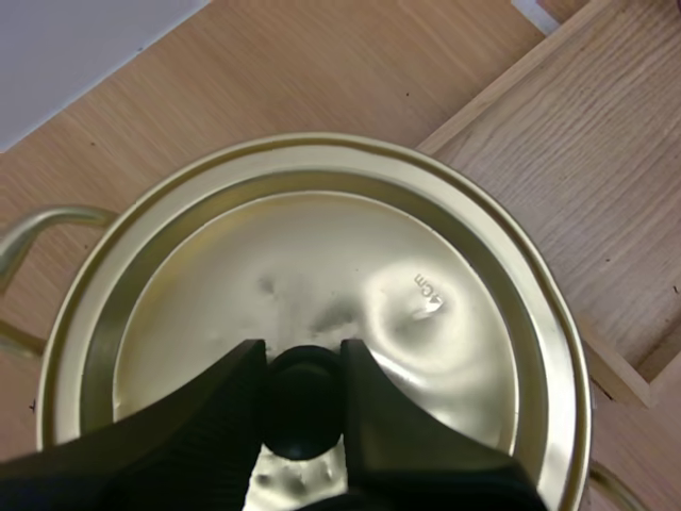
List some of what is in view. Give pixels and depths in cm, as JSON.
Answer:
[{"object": "pot handle", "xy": [32, 228], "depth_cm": 12.2}, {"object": "black knob", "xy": [303, 409], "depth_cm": 11.6}, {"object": "lid", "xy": [320, 257], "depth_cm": 14.1}]

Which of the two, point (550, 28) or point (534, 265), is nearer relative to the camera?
point (534, 265)

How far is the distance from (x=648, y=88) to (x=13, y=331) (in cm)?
31.1

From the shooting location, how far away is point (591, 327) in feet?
0.621

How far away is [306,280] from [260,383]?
3.8cm

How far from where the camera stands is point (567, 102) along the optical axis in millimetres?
224

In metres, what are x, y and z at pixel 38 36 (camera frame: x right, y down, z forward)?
(-0.172, -0.121, 0.229)

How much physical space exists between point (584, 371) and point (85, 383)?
0.525 ft

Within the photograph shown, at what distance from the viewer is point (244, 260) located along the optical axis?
5.60 inches

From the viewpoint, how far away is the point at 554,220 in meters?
0.213

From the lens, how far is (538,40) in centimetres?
24.0

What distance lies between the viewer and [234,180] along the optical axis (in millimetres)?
139

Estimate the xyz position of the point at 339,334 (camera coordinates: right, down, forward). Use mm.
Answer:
(-3, 27, 138)

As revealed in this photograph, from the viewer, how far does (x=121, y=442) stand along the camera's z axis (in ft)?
0.225

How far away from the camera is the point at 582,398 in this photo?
5.15 inches

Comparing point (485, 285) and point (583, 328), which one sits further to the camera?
point (583, 328)

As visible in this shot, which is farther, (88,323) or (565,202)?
(565,202)

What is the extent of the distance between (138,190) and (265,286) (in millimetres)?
120
